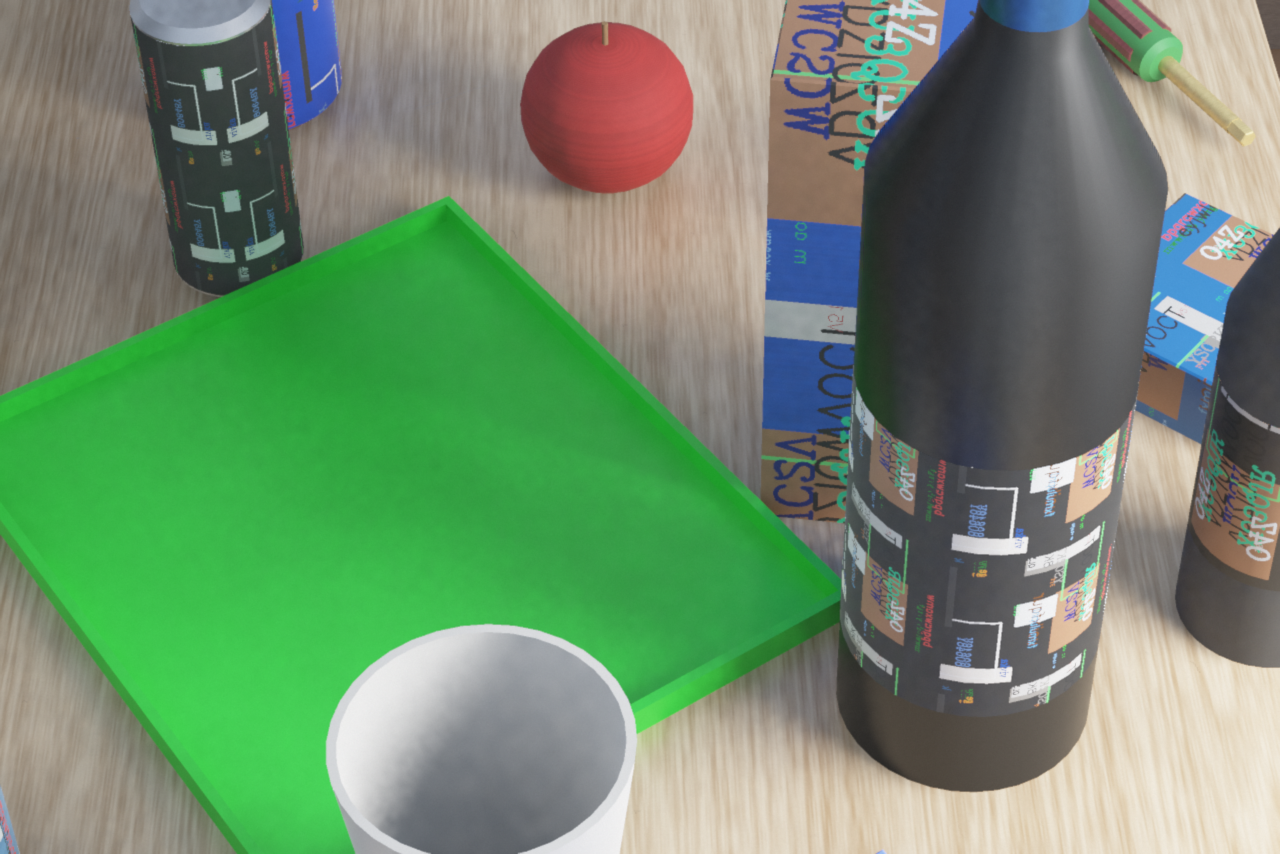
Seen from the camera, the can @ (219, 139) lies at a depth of one hundred seven centimetres.
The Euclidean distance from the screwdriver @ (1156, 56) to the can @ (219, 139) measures forty-one centimetres.
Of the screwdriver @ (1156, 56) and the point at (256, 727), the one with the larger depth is the screwdriver @ (1156, 56).
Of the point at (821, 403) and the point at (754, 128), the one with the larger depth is the point at (754, 128).
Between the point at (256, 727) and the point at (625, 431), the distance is nineteen centimetres.
